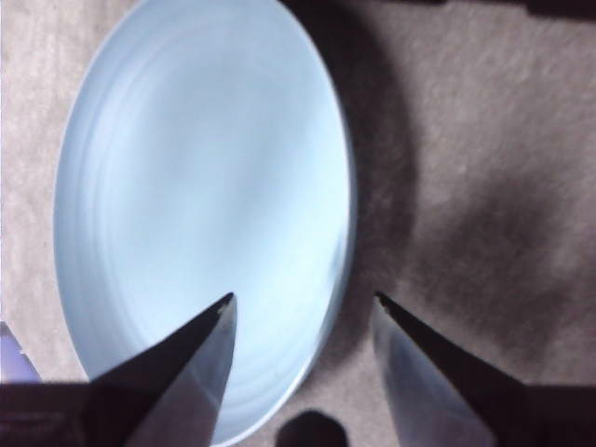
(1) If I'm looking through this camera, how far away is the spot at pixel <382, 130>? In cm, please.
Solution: 15.4cm.
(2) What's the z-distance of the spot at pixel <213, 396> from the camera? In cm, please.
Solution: 10.6cm.
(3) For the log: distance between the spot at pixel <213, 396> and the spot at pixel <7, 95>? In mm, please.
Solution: 402mm.
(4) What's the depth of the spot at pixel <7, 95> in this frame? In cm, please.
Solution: 38.0cm.
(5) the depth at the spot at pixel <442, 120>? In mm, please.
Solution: 141mm.
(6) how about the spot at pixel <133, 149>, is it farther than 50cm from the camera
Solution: No.
